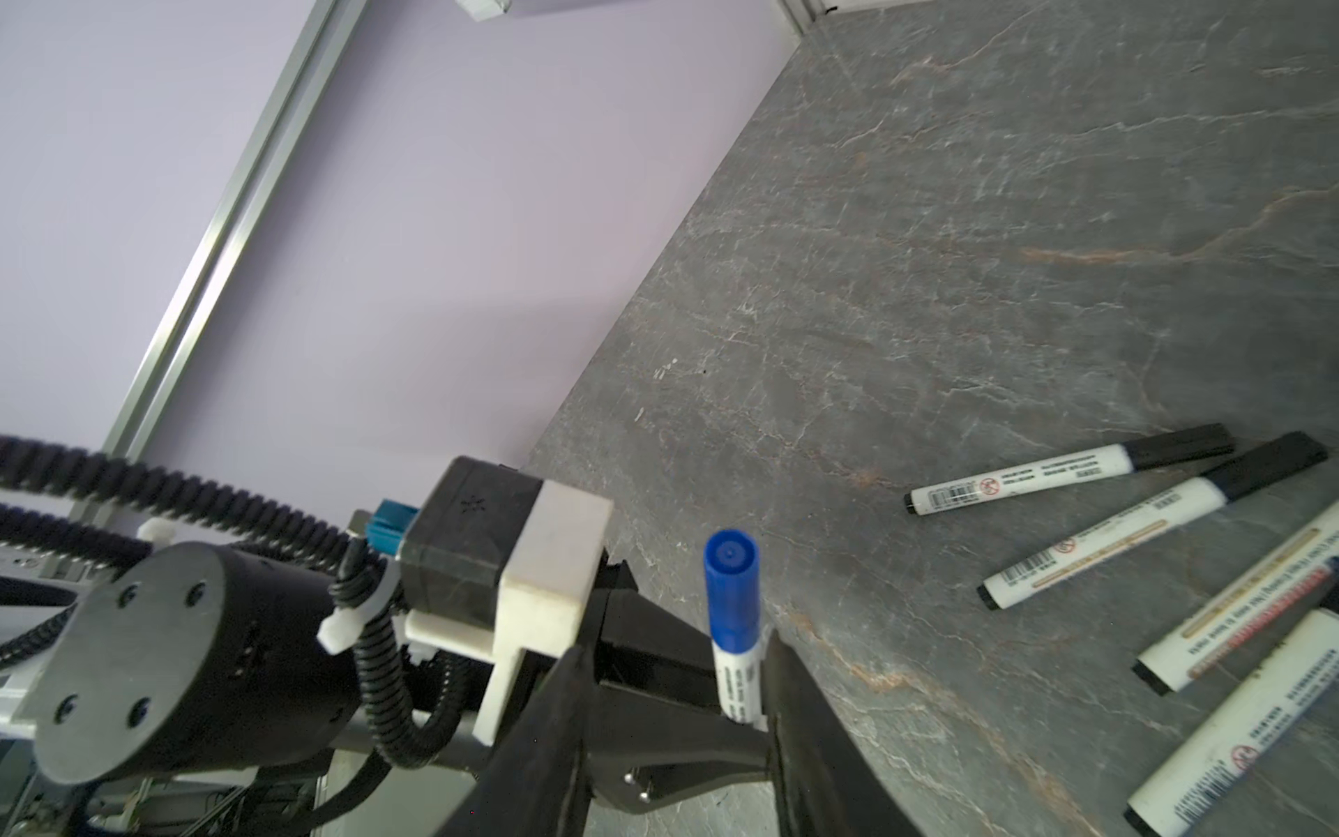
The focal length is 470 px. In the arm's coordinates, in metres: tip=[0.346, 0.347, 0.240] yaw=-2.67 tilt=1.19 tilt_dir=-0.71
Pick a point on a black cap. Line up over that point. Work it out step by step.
Black cap: at (1197, 443)
Where the gripper would land: (981, 698)
Offset right in the image ≈ 0.119 m
Offset up in the image ≈ 0.088 m
Image right, in the arm's axes = (cos(yaw), sin(yaw)) = (cos(-2.67), sin(-2.67)) = (-0.891, -0.454)
Image up, in the arm's axes = (-sin(yaw), cos(yaw)) = (0.454, -0.891)
Move = offset right · image right + offset up · image up = 0.119 · (-0.891, -0.454) + 0.088 · (0.454, -0.891) = (-0.066, -0.132) m
Goal = tip + move = (0.346, 0.347) + (-0.066, -0.132) = (0.280, 0.215) m
Length of the move = √((-0.066)² + (-0.132)²) = 0.148 m
Lined up already (within 0.02 m)? 0.148 ≥ 0.02, so no
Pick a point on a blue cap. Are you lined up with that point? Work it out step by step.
Blue cap: at (732, 550)
Where the gripper would land: (981, 698)
Offset right in the image ≈ 0.008 m, after correcting for the viewing angle (in raw pixels, the point is left of the landing spot)
Offset up in the image ≈ 0.023 m
Image right, in the arm's axes = (cos(yaw), sin(yaw)) = (cos(-2.67), sin(-2.67)) = (-0.891, -0.454)
Image up, in the arm's axes = (-sin(yaw), cos(yaw)) = (0.454, -0.891)
Move = offset right · image right + offset up · image up = 0.008 · (-0.891, -0.454) + 0.023 · (0.454, -0.891) = (0.003, -0.024) m
Goal = tip + move = (0.346, 0.347) + (0.003, -0.024) = (0.349, 0.323) m
Length of the move = √(0.003² + (-0.024)²) = 0.024 m
Lined up (within 0.02 m)? 0.024 ≥ 0.02, so no
